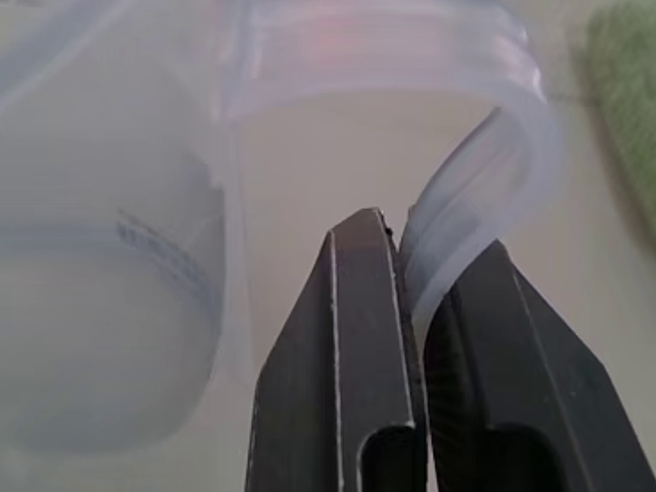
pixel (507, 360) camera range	6.5 centimetres
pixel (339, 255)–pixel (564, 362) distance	2.5 centimetres
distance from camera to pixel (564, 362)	6.6 centimetres
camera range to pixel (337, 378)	6.3 centimetres
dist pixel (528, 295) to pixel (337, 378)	2.1 centimetres
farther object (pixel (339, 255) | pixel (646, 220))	pixel (646, 220)
